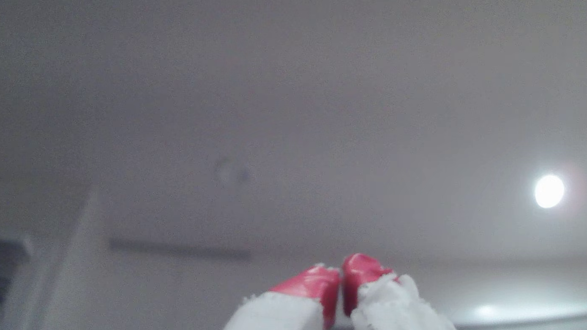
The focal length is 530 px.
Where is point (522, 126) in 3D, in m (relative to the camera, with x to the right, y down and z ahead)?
(0.450, -0.075, 0.937)

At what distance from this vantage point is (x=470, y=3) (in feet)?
2.626

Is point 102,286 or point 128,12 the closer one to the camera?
point 128,12

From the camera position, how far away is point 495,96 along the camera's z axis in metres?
0.903

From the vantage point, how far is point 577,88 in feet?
2.848

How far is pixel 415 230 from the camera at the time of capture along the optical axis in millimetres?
1123

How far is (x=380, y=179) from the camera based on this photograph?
104.7 cm

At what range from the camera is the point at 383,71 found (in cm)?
89.9

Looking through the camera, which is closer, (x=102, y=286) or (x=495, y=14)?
(x=495, y=14)

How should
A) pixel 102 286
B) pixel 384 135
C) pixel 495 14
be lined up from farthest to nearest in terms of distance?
1. pixel 102 286
2. pixel 384 135
3. pixel 495 14

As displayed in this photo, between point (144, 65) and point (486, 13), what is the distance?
0.627 metres

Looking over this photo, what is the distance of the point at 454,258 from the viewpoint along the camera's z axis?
116.8 cm

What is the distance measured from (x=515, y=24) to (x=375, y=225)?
0.536 metres

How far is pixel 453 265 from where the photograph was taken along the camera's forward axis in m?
1.153

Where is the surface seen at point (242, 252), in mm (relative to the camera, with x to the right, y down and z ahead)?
(-120, 206, 1220)

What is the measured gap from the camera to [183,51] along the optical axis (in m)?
0.911

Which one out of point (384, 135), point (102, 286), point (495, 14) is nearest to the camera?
point (495, 14)

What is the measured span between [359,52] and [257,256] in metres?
0.576

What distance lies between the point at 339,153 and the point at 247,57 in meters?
0.263

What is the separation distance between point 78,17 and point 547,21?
865 mm

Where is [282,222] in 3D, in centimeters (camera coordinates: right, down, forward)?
(-2.4, 12.6, 114.5)

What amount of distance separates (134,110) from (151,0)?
241 millimetres
